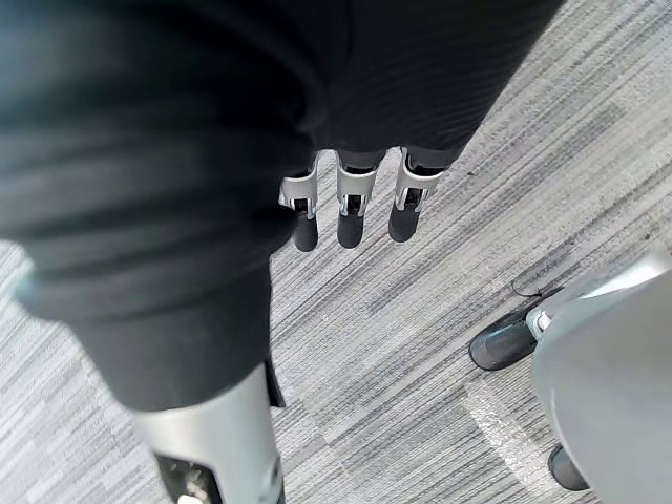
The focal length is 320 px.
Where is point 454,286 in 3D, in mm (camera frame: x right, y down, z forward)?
(230, 37, 575)

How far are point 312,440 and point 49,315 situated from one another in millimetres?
696

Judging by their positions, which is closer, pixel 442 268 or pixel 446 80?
pixel 446 80

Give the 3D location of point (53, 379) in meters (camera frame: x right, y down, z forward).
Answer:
(-0.835, 0.347, 0.961)

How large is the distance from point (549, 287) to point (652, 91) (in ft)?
1.15

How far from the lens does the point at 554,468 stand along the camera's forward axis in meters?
0.51

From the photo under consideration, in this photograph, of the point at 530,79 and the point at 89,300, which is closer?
the point at 89,300

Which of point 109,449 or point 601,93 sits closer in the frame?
point 601,93

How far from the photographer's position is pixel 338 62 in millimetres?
61

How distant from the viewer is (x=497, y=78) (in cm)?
7.6

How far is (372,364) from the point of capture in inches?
24.31

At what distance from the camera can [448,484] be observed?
56.3 centimetres

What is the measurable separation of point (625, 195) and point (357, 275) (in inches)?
17.89

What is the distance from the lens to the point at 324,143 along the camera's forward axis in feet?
0.30

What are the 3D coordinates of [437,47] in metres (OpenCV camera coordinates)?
(0.022, -0.043, 0.062)

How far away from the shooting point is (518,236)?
54.5 cm

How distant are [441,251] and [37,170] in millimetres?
598

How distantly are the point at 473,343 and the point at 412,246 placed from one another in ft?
0.66

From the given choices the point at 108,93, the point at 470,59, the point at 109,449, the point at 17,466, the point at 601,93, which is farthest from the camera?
the point at 17,466

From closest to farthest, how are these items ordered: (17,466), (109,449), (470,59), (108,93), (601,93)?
(108,93), (470,59), (601,93), (109,449), (17,466)

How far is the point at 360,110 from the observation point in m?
0.08

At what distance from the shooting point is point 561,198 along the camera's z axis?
527mm

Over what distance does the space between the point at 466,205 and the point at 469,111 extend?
537 mm
